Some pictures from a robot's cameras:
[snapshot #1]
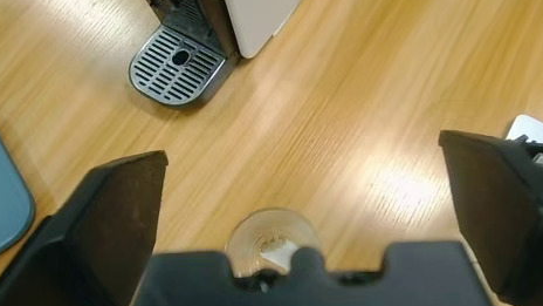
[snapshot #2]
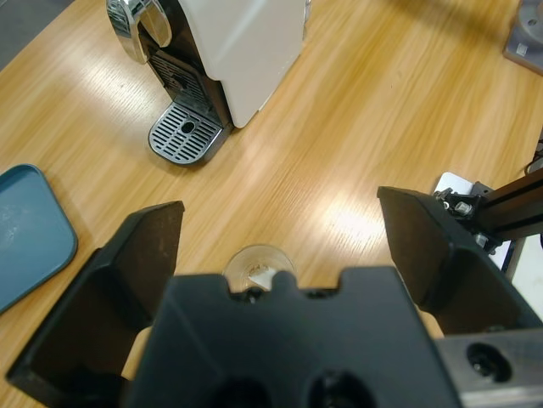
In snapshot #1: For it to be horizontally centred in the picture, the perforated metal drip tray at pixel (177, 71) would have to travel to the right.
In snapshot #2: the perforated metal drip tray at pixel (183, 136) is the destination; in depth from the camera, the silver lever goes farther
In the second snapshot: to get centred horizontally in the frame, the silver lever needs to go right.
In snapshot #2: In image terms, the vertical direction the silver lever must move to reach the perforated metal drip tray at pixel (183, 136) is down.
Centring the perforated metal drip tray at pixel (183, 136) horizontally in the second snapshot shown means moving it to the right.
